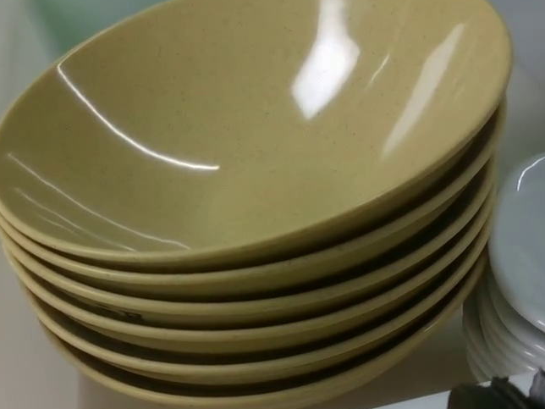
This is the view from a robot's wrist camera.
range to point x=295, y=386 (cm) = 25.9
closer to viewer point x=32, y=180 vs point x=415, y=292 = point x=415, y=292
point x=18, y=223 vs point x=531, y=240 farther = point x=531, y=240
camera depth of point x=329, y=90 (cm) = 39.2
